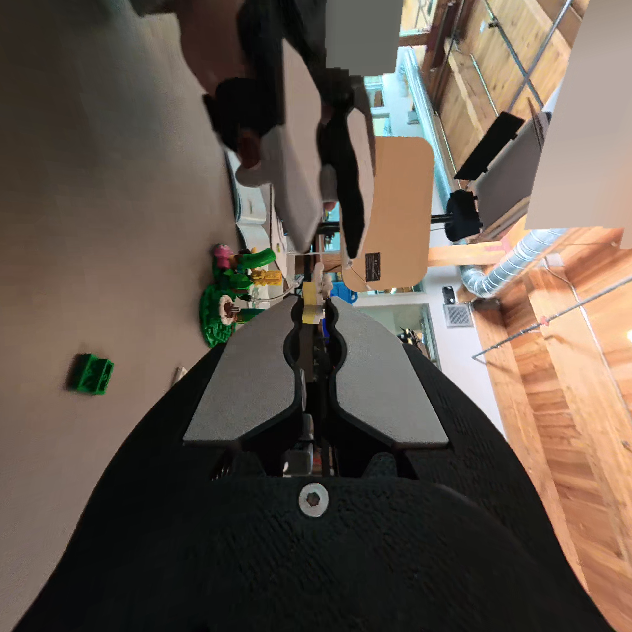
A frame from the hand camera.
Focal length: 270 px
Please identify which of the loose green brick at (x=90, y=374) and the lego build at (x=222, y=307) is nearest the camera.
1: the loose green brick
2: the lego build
1
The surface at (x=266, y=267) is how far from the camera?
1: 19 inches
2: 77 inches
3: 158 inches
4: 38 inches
1
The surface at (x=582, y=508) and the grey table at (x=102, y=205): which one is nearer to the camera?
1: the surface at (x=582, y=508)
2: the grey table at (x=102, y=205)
2
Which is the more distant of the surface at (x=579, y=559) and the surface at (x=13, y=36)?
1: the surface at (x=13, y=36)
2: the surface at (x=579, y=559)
2
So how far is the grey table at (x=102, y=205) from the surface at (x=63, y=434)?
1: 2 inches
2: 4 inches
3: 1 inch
2
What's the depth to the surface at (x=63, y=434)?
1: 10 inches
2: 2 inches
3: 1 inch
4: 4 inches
4
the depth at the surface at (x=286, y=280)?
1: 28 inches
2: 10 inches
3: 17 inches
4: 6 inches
1
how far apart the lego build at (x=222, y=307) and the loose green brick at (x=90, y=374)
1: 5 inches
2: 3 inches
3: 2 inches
1
